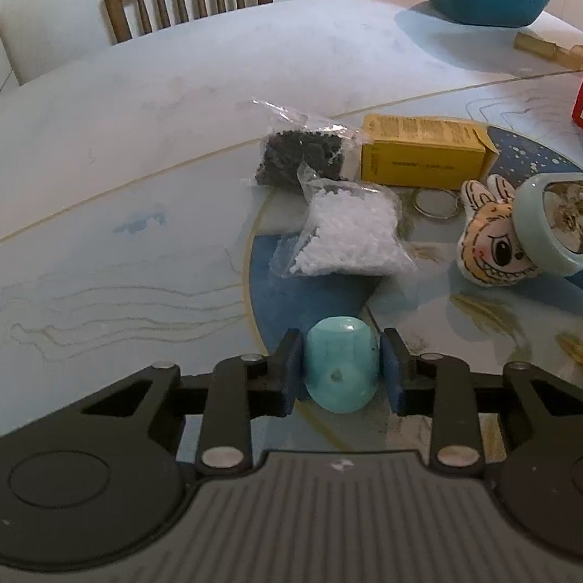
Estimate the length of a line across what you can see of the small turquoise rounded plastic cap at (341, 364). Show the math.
Actual size ≈ 3.5 cm
Endpoints: (341, 315), (341, 414)
Apparent size = 414 - 315 = 99 px
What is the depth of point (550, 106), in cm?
30.3
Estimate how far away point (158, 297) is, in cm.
19.1
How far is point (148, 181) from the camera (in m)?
0.245
